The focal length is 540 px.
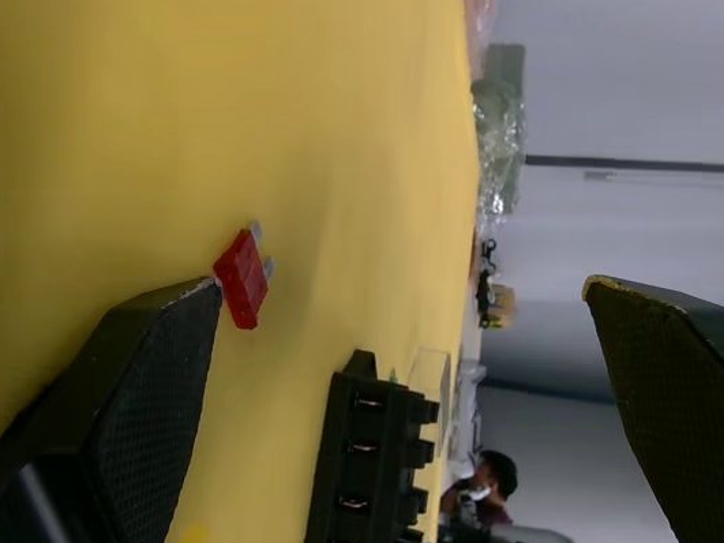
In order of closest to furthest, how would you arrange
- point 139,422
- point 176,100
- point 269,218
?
point 139,422 → point 176,100 → point 269,218

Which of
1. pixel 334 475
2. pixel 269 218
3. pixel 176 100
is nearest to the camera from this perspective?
pixel 176 100

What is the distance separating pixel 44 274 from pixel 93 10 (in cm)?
3.7

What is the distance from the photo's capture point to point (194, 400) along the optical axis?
84mm

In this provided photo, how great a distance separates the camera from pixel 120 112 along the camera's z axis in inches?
3.10

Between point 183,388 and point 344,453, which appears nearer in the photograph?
point 183,388

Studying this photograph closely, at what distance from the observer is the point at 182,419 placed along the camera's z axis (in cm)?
7.9

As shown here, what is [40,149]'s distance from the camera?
0.067 metres

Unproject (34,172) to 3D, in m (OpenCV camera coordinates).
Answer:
(-0.041, -0.012, 0.066)

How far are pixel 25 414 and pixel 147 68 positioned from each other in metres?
0.054

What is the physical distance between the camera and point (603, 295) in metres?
0.098

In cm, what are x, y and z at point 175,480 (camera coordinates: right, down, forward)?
(-2.7, 3.0, 7.8)

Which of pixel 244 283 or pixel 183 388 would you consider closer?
pixel 183 388

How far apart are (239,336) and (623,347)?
0.075 m

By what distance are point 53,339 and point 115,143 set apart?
29 millimetres

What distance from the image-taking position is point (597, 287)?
0.100 meters

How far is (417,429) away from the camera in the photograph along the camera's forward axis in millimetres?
199

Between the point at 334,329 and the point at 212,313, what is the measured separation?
0.103 m

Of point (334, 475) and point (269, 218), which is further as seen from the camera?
point (334, 475)

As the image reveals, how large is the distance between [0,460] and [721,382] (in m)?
0.081

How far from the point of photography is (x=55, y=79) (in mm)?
68

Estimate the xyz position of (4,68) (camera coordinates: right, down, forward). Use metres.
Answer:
(-0.042, -0.024, 0.062)

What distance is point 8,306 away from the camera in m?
0.064
